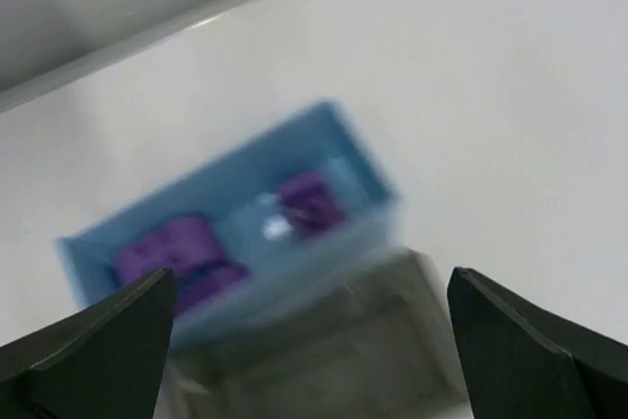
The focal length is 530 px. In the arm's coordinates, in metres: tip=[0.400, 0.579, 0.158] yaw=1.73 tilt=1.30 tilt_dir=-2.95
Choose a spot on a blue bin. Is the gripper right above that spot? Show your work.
Blue bin: at (233, 188)
Spot straight below the gripper: (342, 365)
Gap right in the picture: about -0.057 m
Gap up in the picture: about 0.091 m
Picture right, in the arm's axes = (cos(yaw), sin(yaw)) = (cos(1.73), sin(1.73)) = (-0.159, 0.987)
Picture up, in the arm's axes = (-sin(yaw), cos(yaw)) = (-0.987, -0.159)
Move = gap right * picture right + gap up * picture up = -0.057 * (-0.159, 0.987) + 0.091 * (-0.987, -0.159) = (-0.081, -0.071) m
New position = tip + move = (0.400, 0.579) + (-0.081, -0.071) = (0.319, 0.508) m
Distance to move = sqrt((-0.081)^2 + (-0.071)^2) = 0.108 m
Lined up (within 0.02 m)? 0.108 >= 0.02, so no
